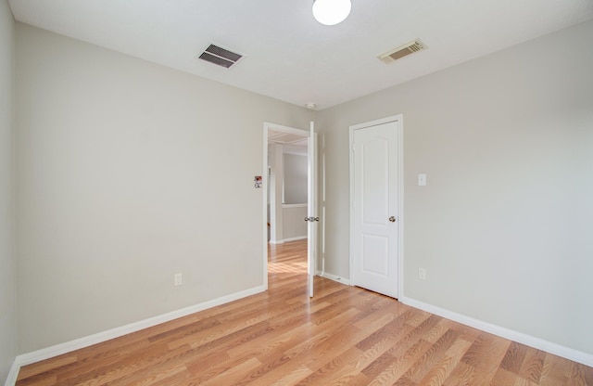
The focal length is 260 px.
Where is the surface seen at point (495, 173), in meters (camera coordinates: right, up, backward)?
(1.84, 0.18, -2.40)

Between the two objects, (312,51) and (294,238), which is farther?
(294,238)

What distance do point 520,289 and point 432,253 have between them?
2.48 ft

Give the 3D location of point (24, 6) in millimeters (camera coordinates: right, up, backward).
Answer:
(-1888, 1296, -1801)

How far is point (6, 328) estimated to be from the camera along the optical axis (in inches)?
66.1

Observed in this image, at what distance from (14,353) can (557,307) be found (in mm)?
4156

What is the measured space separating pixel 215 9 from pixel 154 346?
271cm

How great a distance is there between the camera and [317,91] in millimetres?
3307

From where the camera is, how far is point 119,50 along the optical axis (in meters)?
2.36

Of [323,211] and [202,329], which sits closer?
[202,329]

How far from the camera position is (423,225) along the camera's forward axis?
9.48 ft

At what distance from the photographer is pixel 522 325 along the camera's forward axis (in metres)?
2.26

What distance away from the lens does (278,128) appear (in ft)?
11.8

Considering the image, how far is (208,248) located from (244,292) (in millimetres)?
757

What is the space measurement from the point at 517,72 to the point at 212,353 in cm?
354

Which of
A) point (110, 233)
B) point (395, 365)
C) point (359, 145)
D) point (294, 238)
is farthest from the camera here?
point (294, 238)

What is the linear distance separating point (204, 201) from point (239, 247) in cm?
72

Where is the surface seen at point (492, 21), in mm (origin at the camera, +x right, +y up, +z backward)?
(1489, 1299, -1971)

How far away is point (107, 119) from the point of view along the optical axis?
91.0 inches

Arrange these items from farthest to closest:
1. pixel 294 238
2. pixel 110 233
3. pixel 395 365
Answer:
pixel 294 238
pixel 110 233
pixel 395 365

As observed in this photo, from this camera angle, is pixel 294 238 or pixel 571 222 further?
pixel 294 238

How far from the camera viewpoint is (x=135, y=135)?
8.07ft

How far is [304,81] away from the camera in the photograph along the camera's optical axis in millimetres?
3000
